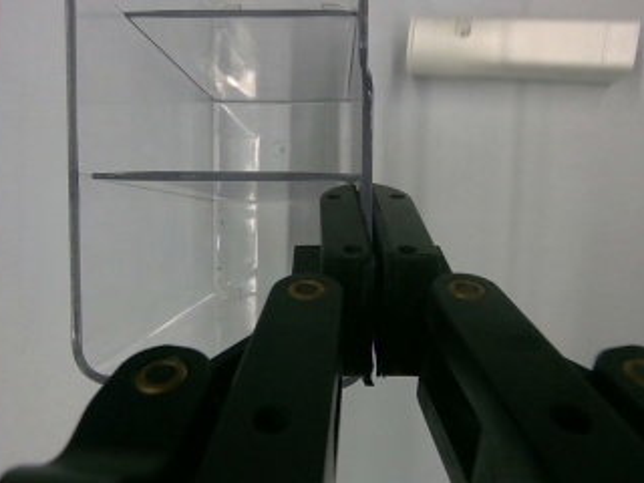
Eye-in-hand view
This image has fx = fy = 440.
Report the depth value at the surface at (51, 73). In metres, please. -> 0.27
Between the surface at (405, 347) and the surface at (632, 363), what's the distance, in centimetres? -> 4
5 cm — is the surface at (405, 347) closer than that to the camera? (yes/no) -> no
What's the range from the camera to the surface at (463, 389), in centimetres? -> 6
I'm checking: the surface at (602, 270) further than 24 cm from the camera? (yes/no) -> no
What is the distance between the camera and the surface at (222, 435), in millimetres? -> 49
